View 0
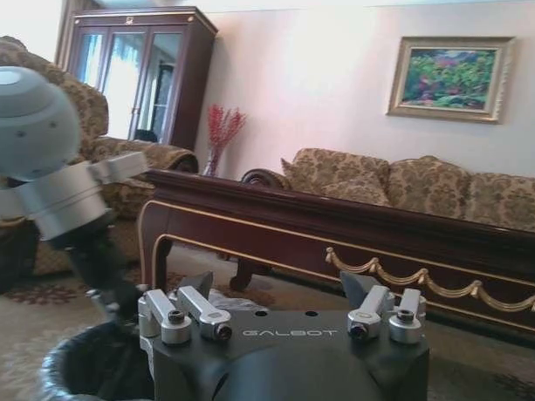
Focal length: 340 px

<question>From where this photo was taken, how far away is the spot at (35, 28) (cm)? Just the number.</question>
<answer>328</answer>
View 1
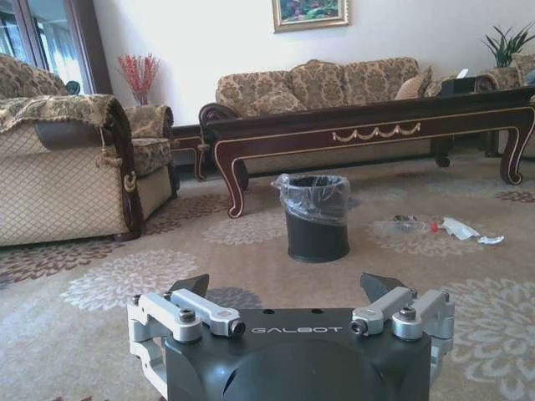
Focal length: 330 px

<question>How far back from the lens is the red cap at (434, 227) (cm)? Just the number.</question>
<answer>122</answer>
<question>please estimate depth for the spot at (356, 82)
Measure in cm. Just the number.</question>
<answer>329</answer>
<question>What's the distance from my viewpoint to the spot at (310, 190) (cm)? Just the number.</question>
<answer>106</answer>
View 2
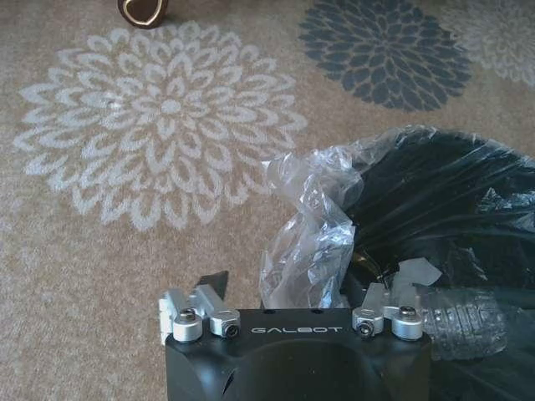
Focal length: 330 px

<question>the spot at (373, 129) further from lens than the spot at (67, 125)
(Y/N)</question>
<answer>Y.</answer>
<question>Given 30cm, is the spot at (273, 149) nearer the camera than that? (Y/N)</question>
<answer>N.</answer>
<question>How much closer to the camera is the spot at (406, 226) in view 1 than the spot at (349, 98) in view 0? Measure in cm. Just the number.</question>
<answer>164</answer>
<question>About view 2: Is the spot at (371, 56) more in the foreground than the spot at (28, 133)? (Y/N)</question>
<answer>N.</answer>
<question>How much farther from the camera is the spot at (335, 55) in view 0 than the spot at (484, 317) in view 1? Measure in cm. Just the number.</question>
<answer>229</answer>
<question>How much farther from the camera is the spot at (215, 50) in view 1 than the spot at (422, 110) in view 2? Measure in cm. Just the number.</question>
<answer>285</answer>
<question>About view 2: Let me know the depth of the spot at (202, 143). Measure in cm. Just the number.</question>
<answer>52</answer>
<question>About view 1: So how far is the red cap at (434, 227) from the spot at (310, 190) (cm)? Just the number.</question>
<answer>52</answer>
